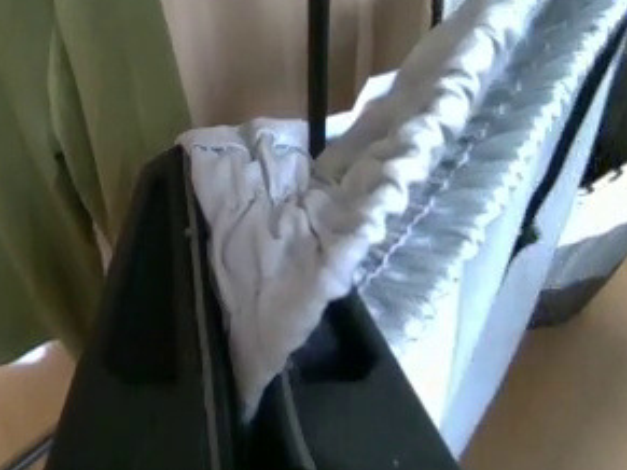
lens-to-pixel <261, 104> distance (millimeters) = 1181
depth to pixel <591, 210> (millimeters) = 796
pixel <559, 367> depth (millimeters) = 1120
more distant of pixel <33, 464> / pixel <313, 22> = pixel <33, 464>
